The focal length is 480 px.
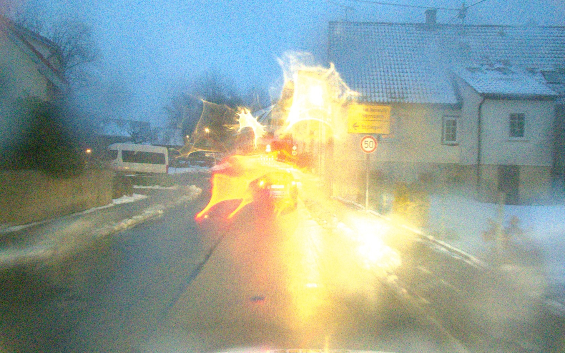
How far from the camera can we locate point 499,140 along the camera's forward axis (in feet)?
69.3

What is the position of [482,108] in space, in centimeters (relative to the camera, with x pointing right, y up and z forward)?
(875, 280, 2133)

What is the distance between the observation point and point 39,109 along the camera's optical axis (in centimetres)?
1180

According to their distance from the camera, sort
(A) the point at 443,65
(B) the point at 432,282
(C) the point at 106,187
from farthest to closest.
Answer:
(A) the point at 443,65, (C) the point at 106,187, (B) the point at 432,282

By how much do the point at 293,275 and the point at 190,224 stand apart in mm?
6527

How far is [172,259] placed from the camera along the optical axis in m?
8.38

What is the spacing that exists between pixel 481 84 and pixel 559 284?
57.6ft

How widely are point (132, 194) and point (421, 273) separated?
16255mm

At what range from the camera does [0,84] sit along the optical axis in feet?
52.0

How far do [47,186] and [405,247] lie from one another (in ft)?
29.5

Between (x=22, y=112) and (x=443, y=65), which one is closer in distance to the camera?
(x=22, y=112)

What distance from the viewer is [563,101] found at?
23.7 metres

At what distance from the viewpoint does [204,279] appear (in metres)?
6.92

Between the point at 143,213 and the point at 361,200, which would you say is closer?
the point at 143,213

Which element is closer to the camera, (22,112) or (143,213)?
(22,112)

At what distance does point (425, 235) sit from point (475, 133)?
1353 cm

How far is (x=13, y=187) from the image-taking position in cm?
1052

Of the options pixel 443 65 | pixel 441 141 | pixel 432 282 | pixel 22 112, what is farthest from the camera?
pixel 443 65

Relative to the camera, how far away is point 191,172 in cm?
5591

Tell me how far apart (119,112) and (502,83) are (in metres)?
17.1

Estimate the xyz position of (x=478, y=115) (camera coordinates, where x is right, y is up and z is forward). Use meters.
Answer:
(8.80, 2.56, 21.88)

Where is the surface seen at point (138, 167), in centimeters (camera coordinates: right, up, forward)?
(-1025, 39, 3271)

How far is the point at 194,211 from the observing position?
16593 mm
